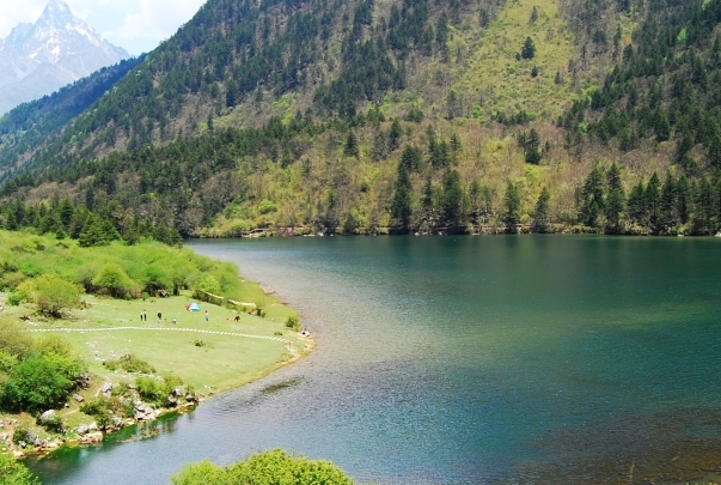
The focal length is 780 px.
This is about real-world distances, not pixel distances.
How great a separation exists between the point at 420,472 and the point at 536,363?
2828 centimetres

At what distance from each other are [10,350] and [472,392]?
37.6m

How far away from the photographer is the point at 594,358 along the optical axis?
73125 mm

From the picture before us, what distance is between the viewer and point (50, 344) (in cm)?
6421

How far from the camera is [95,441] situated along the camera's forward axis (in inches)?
2203

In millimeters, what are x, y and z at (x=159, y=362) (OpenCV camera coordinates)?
(-18480, 11059, 70831)

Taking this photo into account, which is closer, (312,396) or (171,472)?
(171,472)

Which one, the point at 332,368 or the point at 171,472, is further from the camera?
the point at 332,368

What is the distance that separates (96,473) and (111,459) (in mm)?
2806

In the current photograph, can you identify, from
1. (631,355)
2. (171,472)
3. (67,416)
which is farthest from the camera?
(631,355)

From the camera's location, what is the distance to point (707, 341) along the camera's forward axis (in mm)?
78849

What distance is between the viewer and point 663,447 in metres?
49.9

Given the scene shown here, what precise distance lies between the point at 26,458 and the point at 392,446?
997 inches

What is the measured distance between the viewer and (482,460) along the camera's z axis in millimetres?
48403

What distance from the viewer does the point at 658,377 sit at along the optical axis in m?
66.2

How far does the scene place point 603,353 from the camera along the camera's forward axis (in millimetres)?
74846

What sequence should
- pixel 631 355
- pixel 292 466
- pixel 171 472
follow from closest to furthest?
1. pixel 292 466
2. pixel 171 472
3. pixel 631 355

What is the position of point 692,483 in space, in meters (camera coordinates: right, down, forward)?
(19.07, 13.82, 44.08)

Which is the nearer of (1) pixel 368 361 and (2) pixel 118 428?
(2) pixel 118 428

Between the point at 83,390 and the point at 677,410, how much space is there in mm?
46104

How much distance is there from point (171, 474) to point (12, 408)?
55.8 ft

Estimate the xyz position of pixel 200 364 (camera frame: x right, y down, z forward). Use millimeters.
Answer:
(-15115, 11566, 72653)

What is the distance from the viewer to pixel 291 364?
76.5 metres
